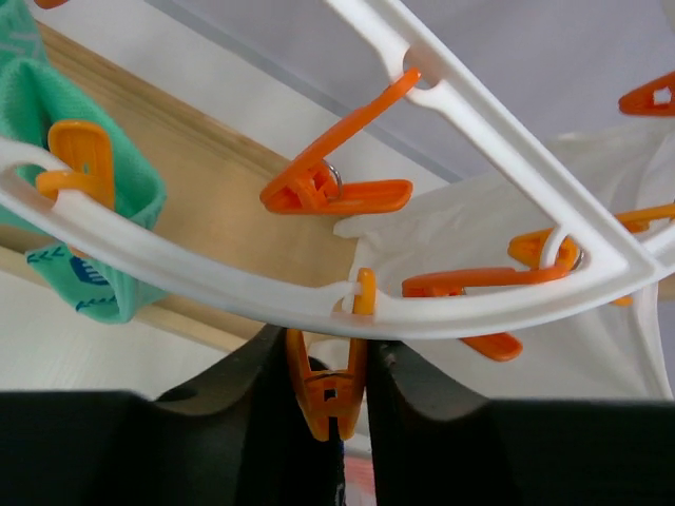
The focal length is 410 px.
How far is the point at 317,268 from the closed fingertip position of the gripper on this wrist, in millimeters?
400

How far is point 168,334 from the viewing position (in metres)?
0.45

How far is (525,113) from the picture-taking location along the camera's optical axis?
0.56m

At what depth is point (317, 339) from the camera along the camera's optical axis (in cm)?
51.6

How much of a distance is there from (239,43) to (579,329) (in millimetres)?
553

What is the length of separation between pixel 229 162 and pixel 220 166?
0.01m

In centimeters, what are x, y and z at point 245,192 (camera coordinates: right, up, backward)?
(-11.7, 8.1, -52.5)

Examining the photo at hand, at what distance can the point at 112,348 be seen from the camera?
42.7 cm

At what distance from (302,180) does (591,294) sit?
3.48 inches

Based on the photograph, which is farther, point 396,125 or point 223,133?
point 396,125

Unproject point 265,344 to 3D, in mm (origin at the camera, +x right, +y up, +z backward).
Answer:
(-18, -22, -105)

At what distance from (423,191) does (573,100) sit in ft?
0.78

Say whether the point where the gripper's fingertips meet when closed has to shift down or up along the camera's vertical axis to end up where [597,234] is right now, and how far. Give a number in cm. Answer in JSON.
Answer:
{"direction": "up", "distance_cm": 2.6}

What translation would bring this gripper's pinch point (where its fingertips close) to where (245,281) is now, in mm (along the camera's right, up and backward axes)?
(-17, 14, 56)

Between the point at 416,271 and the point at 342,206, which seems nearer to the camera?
the point at 342,206

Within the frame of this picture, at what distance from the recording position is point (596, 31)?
44.1 cm

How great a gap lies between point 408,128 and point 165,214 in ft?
1.28

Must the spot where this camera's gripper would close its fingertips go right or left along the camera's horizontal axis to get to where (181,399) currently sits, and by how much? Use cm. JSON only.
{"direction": "left", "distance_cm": 2.3}

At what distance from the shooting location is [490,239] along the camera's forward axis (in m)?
0.38

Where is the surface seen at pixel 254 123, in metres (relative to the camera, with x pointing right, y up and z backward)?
(-0.112, 0.180, -0.560)

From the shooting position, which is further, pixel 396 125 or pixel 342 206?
pixel 396 125

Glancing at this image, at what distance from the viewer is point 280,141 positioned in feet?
1.87

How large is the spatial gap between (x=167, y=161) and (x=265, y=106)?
0.16 metres

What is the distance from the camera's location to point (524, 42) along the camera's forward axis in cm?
47.5

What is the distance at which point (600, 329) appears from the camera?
25.2 centimetres

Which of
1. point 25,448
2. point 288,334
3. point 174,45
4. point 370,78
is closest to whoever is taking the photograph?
point 25,448

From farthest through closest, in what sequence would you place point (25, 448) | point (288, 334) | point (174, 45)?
point (174, 45), point (288, 334), point (25, 448)
